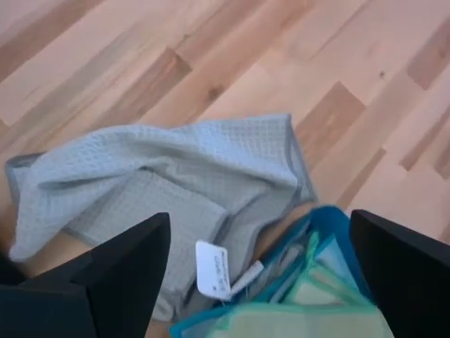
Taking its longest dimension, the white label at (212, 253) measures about 48 mm.
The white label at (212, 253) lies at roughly 272 mm from the camera.
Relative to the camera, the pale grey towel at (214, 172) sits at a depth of 313 mm.
